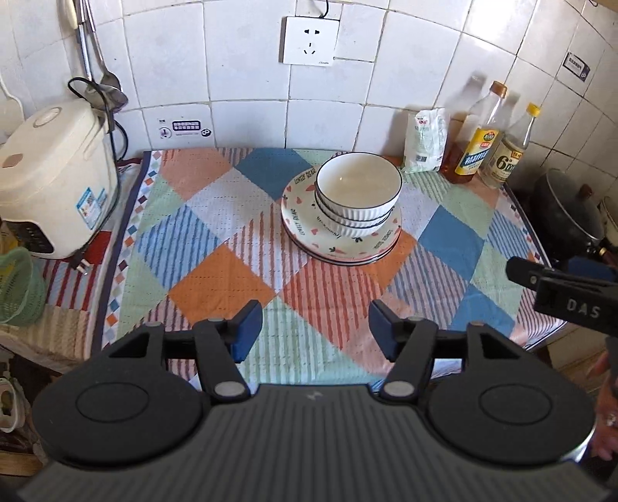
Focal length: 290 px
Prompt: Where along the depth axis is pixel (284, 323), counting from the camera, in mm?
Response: 392

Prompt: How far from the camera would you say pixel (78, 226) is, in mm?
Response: 368

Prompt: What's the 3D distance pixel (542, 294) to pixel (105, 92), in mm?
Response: 608

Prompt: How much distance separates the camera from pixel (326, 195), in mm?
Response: 386

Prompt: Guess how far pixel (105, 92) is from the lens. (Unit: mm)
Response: 349

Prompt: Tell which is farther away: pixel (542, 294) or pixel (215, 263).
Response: pixel (215, 263)

